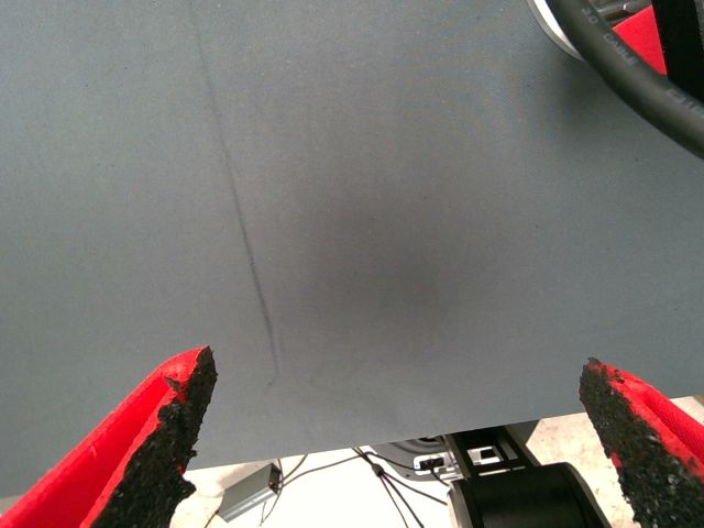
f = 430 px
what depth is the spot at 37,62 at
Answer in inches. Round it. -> 9 inches
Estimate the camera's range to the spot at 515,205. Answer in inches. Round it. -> 10 inches
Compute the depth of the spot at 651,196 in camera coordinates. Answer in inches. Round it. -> 10 inches
